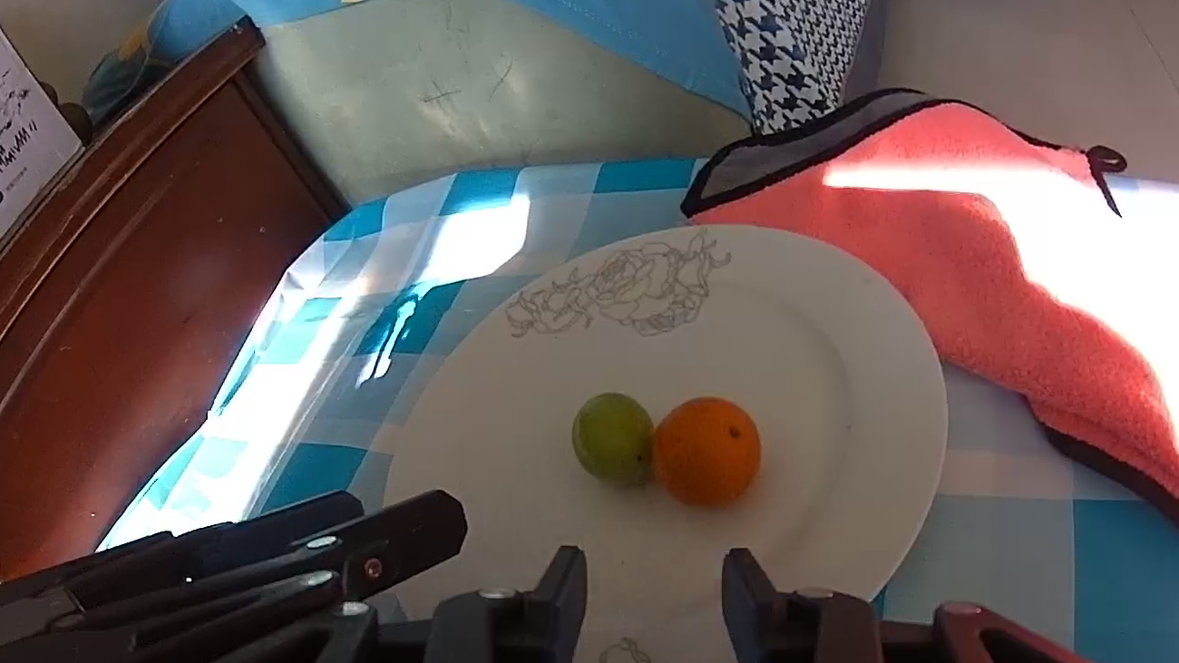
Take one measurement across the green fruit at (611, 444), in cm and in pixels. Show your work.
Actual size ≈ 3.0 cm
Endpoints: (610, 483), (614, 392)
Apparent size = √((614 - 610)² + (483 - 392)²) = 91 px
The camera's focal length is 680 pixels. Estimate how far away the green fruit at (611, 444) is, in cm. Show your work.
Distance from the camera = focal length · actual size / apparent size = 680 · 3.0 / 91 = 22.4 cm
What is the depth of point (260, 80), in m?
0.39
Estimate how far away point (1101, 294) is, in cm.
18.8
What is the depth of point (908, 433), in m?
0.19
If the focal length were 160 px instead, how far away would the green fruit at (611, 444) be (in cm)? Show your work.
Distance from the camera = focal length · actual size / apparent size = 160 · 3.0 / 91 = 5.3 cm
